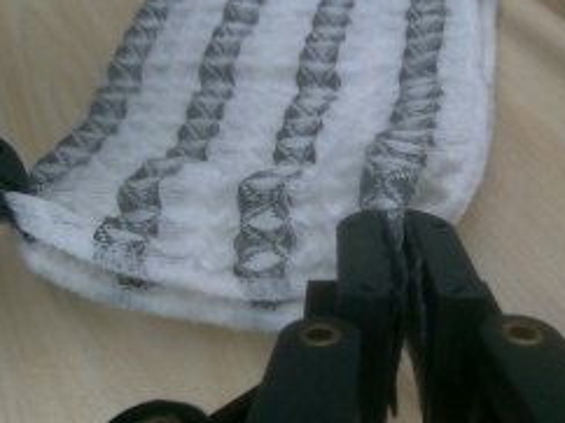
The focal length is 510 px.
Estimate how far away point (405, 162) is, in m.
0.13
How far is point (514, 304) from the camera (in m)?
0.13
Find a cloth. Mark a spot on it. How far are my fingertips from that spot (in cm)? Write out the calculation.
Where the fingertips would meet: at (382, 246), depth ~ 11.2 cm
Cloth: at (290, 111), depth ~ 16.2 cm
Forward = object depth - fingertip depth = 16.2 - 11.2 = 5.0 cm
Right of the fingertips ~ -2.5 cm
Down from the fingertips ~ -4.0 cm
Total distance = sqrt(forward**2 + right**2 + down**2) = sqrt(5.0**2 + (-2.5)**2 + (-4.0)**2) = 6.9 cm
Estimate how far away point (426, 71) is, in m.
0.16
